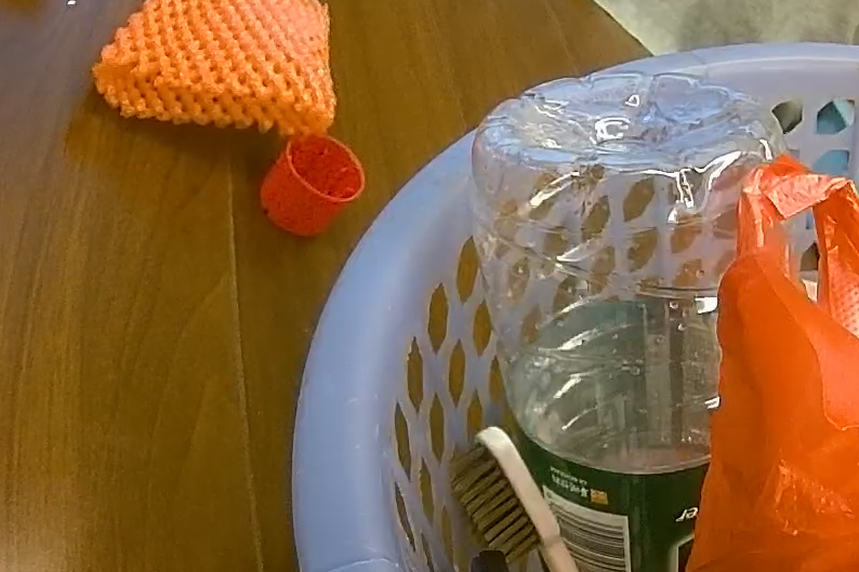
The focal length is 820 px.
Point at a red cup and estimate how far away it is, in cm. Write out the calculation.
Location: (314, 177)
Endpoints: (276, 161), (342, 206)
Span in pixels = √((342 − 276)² + (206 − 161)²) = 80 px
True span ≈ 3.0 cm
Distance = focal length × true span ÷ span in pixels = 820 × 3.0 ÷ 80 = 30.8 cm
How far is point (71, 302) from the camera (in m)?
0.232
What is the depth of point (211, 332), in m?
0.260
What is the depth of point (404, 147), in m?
0.375
